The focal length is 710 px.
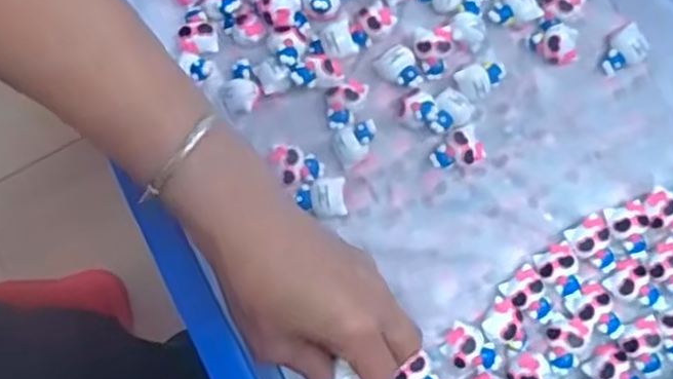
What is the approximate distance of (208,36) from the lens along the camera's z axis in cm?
48.1

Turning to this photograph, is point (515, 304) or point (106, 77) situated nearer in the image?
point (106, 77)

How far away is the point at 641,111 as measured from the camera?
0.469 metres

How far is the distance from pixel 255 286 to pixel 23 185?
2.665ft

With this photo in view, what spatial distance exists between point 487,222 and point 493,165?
0.126 feet

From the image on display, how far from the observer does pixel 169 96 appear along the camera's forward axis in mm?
319

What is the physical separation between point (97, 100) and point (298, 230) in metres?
0.104

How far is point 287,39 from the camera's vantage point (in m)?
0.469

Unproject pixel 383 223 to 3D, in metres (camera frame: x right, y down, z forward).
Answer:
(0.031, 0.022, 0.461)

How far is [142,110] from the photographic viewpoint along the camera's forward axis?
0.315 metres

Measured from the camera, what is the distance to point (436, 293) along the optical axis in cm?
45.0

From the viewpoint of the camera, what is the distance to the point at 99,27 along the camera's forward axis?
11.71 inches

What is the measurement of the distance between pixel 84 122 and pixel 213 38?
7.29 inches

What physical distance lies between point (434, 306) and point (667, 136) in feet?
0.638

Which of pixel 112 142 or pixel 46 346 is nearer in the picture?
pixel 112 142

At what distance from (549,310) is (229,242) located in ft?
0.733

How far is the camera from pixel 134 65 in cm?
30.8

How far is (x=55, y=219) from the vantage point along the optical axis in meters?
1.028

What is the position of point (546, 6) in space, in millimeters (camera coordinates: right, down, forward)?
(143, -124, 473)

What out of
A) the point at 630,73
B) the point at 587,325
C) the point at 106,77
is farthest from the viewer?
the point at 630,73

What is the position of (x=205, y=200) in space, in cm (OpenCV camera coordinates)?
(-5.8, 0.5, 32.4)

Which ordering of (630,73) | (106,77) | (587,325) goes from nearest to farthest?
(106,77) < (587,325) < (630,73)

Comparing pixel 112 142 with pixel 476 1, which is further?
pixel 476 1
